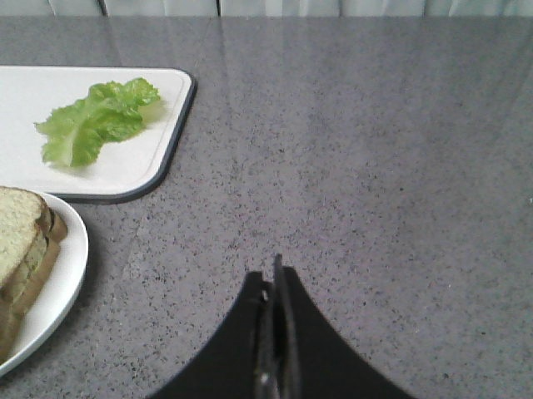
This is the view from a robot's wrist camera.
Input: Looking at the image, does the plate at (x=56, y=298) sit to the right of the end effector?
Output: no
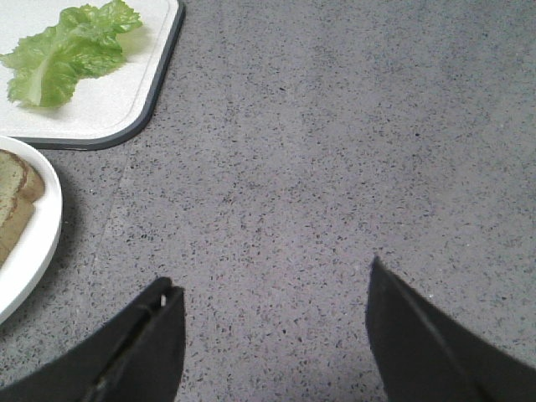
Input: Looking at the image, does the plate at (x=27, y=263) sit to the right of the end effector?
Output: no
